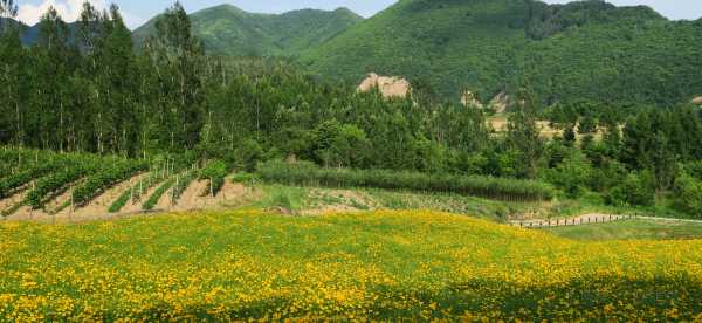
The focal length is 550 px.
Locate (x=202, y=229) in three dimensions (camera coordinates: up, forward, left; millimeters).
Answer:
(-4670, 37500, 10099)

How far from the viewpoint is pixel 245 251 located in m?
32.7

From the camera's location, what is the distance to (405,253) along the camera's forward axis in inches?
1347

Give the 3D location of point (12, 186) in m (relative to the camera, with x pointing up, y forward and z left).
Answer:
(-3.20, 69.88, 43.07)

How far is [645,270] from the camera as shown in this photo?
29328mm

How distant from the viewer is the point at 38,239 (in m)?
33.4

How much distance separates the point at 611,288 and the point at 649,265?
957cm

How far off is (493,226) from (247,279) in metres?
28.9

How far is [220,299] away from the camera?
21516 millimetres

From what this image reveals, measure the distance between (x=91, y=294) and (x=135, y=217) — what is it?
23641 mm

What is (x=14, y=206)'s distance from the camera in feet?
211

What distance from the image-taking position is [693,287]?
24781 millimetres

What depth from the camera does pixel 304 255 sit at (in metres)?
32.9

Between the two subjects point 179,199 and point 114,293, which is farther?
point 179,199

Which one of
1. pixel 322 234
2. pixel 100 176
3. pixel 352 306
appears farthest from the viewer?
pixel 100 176

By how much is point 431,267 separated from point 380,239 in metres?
7.82

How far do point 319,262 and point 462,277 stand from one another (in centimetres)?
809

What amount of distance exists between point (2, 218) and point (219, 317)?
55175 mm

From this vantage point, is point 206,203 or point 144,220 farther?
point 206,203

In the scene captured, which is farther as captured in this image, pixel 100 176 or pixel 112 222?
pixel 100 176

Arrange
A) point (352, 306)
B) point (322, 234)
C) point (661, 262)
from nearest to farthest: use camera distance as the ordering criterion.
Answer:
point (352, 306)
point (661, 262)
point (322, 234)

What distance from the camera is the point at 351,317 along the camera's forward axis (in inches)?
704

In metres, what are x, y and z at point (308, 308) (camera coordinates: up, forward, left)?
(-5.18, 19.39, 1.51)
